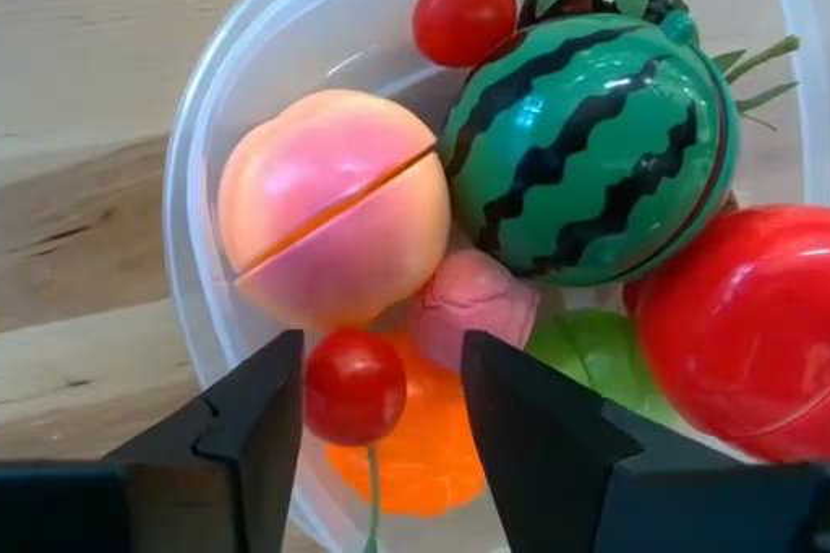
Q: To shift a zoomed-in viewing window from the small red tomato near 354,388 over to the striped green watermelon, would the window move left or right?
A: right
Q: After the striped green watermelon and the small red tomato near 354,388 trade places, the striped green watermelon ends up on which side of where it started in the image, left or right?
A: left
